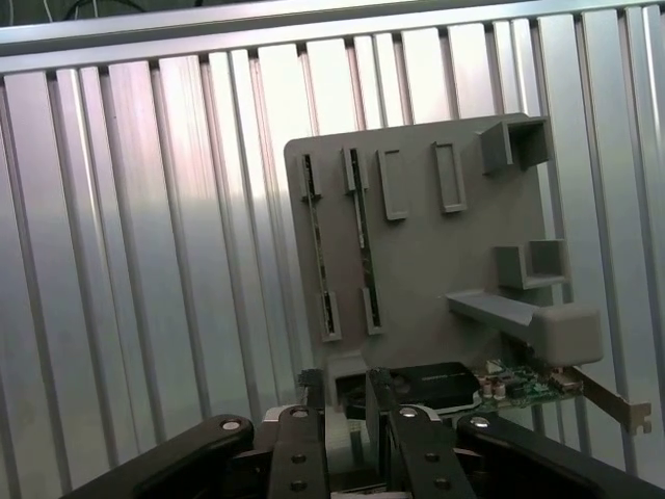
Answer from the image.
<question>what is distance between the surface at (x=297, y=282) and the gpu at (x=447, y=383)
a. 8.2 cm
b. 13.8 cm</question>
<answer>b</answer>
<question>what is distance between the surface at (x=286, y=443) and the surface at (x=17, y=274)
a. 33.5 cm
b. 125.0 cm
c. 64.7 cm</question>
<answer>a</answer>
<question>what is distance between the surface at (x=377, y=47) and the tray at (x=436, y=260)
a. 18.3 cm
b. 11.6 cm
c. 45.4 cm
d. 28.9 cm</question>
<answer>a</answer>
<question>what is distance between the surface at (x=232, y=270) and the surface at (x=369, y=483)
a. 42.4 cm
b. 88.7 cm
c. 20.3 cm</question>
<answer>c</answer>
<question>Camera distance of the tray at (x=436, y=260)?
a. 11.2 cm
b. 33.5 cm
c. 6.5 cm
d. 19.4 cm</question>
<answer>b</answer>
